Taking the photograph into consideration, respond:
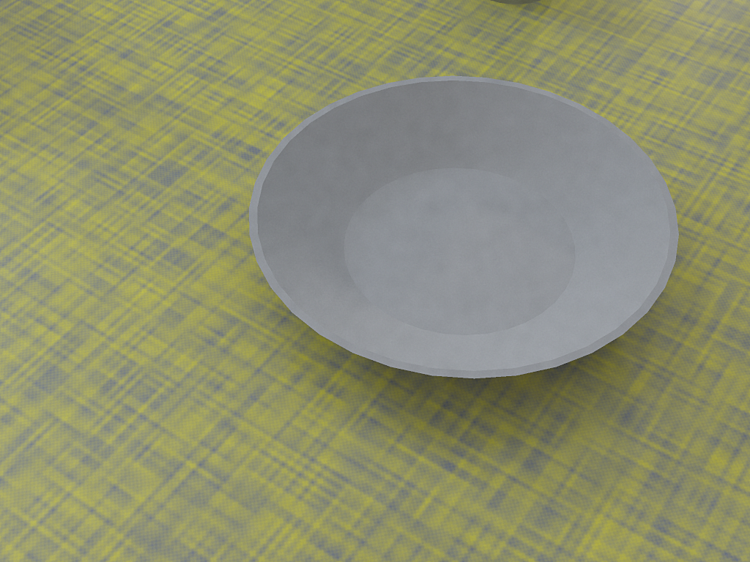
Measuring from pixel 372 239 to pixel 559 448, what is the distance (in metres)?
0.11

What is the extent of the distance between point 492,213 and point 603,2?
0.16 metres

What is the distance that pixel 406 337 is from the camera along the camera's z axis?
1.274 feet

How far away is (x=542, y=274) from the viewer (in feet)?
1.36

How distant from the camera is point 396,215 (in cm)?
43.5

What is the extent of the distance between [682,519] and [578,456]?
0.04 meters

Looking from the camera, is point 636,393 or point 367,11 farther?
point 367,11

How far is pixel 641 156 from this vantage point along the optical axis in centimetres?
42.8

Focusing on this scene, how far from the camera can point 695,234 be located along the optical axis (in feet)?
1.42

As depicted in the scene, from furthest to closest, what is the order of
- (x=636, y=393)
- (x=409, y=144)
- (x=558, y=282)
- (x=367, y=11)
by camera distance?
(x=367, y=11) > (x=409, y=144) > (x=558, y=282) > (x=636, y=393)

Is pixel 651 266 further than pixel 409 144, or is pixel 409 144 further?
pixel 409 144

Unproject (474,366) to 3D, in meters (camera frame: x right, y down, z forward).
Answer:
(0.032, 0.028, 0.364)

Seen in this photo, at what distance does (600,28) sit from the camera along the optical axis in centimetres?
52.3

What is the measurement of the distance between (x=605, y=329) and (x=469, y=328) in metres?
0.05

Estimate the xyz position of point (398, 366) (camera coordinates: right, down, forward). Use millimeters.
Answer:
(7, 27, 361)

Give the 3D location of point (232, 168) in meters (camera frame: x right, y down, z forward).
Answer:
(-0.058, -0.046, 0.459)

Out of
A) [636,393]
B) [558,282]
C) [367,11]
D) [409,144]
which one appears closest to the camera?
[636,393]

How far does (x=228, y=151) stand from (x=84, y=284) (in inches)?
3.42

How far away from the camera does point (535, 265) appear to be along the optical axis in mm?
418

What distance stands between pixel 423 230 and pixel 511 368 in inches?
3.43

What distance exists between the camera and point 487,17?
0.53m

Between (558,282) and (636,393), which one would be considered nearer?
(636,393)

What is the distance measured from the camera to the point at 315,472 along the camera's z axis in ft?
1.19
